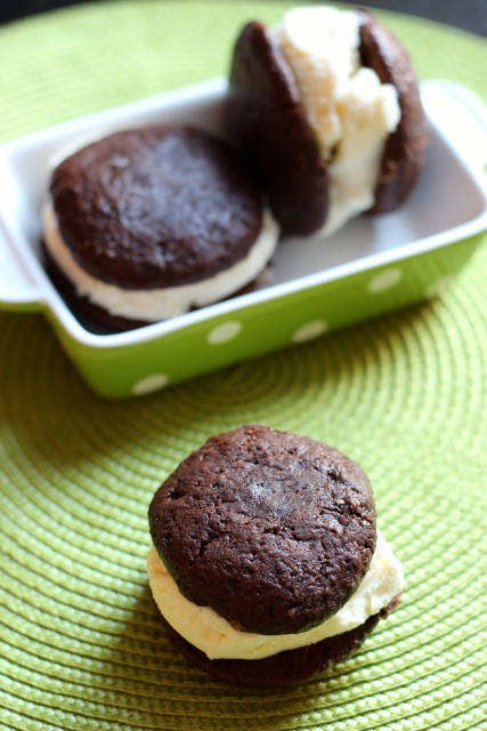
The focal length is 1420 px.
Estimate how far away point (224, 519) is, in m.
0.417
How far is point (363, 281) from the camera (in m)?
0.495
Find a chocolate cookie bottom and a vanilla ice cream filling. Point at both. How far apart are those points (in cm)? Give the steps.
Chocolate cookie bottom: pixel (282, 660), depth ≈ 42.1 cm
Vanilla ice cream filling: pixel (268, 645), depth ≈ 41.4 cm
Gap across the image ≈ 0.7 cm
Depth gap = 42.1 - 41.4 = 0.7 cm
Straight-line distance = √(gap across the image² + depth gap²) = √(0.7² + 0.7²) = 1.0 cm
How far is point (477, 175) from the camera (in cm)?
51.5
